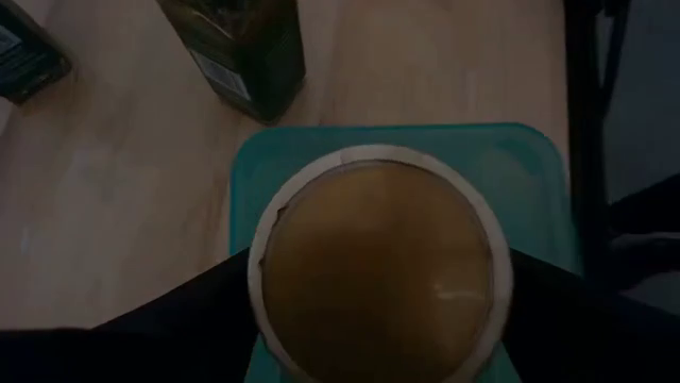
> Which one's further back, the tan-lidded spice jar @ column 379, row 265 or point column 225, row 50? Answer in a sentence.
Between point column 225, row 50 and the tan-lidded spice jar @ column 379, row 265, the one that lies farther from the camera is point column 225, row 50.
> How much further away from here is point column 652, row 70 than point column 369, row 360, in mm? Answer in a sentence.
From the camera, point column 652, row 70 is more distant than point column 369, row 360 by 145 mm.
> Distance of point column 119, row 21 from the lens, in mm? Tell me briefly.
Point column 119, row 21 is at a depth of 223 mm.
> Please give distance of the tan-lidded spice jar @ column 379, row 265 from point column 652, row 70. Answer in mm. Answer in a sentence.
The 3D distance between the tan-lidded spice jar @ column 379, row 265 and point column 652, row 70 comes to 256 mm.
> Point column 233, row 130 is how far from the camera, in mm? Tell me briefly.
The scene depth at point column 233, row 130 is 207 mm.
